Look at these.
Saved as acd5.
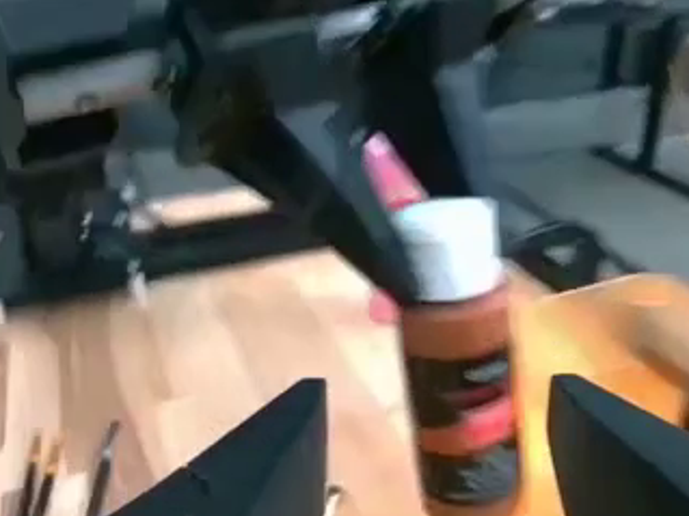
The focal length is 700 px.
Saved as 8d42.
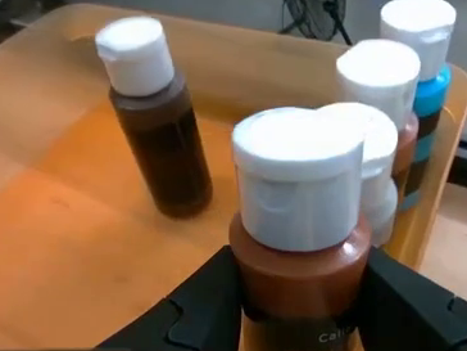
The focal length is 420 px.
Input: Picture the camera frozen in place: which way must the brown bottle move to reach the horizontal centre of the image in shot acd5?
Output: left
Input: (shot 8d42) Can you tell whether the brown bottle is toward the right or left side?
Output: left
